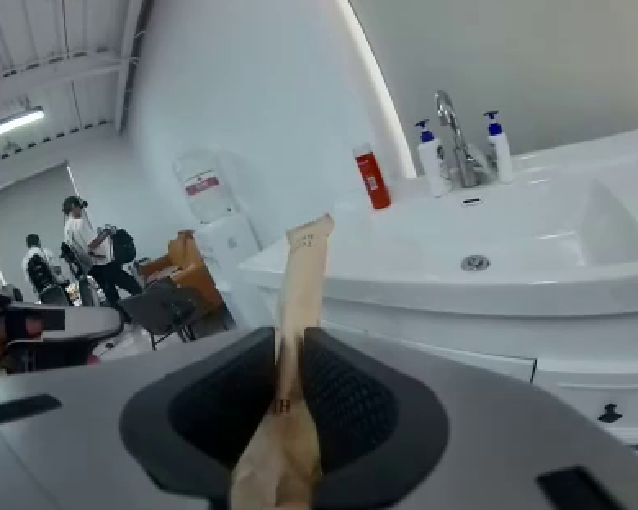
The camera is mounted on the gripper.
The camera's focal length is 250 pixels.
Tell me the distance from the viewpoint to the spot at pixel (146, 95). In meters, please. 1.71 m
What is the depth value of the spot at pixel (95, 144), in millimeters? 2493 mm
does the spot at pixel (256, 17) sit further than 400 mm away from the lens yep
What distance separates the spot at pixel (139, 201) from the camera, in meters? 2.99 m
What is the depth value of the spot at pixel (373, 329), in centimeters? 48 cm
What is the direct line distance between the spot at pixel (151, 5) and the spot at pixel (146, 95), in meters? 0.85 m
